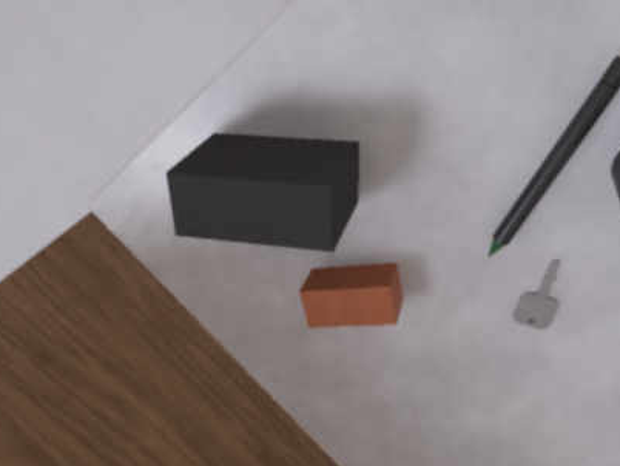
the block at (352, 295) depth:
18 inches
distance the block at (352, 295) to the key at (539, 301):
5 inches
depth to the marker at (562, 150):
15 inches
more distant: the key at (539, 301) or the spot at pixel (121, 249):
The spot at pixel (121, 249)
more remote of the box at (266, 190) and the spot at pixel (179, 267):
The spot at pixel (179, 267)
measured distance the spot at pixel (121, 249) to the spot at pixel (250, 465):
13 inches
the spot at pixel (250, 465) compared to the spot at pixel (34, 28), nearer:
The spot at pixel (250, 465)
the spot at pixel (583, 102) camera distance:
15 inches
